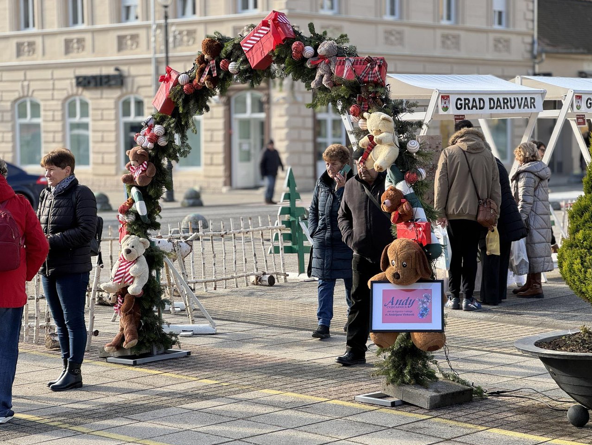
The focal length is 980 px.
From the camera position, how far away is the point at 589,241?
5999mm

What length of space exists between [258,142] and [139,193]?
913 inches

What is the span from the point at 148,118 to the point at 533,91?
5.52 metres

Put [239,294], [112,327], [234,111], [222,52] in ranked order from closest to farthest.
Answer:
1. [222,52]
2. [112,327]
3. [239,294]
4. [234,111]

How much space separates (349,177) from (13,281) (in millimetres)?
3326

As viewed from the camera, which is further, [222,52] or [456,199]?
[456,199]

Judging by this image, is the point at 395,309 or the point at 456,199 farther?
the point at 456,199

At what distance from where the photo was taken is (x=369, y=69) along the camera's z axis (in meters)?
6.67

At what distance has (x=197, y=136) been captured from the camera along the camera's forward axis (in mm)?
31252

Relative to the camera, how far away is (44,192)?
742cm

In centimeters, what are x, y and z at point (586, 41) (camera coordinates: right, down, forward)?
(1107, -689, 3727)

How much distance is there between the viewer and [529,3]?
114ft

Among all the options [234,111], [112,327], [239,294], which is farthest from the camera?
[234,111]

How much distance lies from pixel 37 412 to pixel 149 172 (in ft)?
7.95

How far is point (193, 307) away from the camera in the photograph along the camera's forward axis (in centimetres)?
1046

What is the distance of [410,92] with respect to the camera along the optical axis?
11897mm

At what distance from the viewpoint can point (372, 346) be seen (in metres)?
8.37

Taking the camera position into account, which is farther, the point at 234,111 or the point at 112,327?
the point at 234,111

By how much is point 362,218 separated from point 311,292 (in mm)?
4334

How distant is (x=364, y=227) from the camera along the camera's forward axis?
739 cm

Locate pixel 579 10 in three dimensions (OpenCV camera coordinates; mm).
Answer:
(11270, -8429, 38867)

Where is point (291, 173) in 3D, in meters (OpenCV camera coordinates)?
(-0.05, -0.63, 12.59)

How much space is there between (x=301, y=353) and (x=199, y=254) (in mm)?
6853
